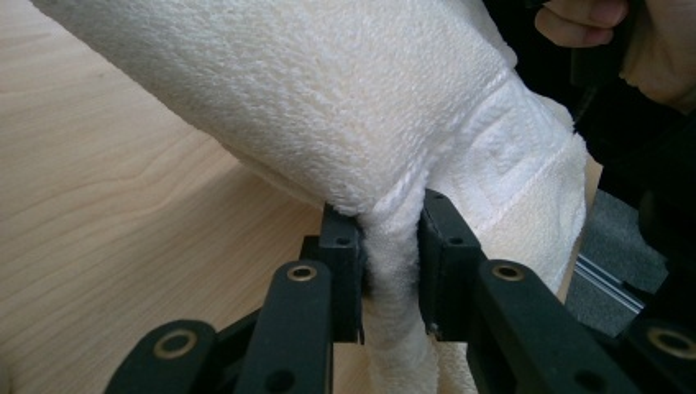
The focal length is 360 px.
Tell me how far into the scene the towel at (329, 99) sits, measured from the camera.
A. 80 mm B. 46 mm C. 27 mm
A
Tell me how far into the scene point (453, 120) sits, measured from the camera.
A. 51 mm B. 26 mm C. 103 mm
C
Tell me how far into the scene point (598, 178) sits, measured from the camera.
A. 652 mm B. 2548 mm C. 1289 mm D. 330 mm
D
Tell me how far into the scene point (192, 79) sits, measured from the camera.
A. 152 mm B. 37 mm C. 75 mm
C
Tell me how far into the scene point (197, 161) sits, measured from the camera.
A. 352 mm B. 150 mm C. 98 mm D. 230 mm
D
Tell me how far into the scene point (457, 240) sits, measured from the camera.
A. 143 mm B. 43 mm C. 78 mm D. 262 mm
C
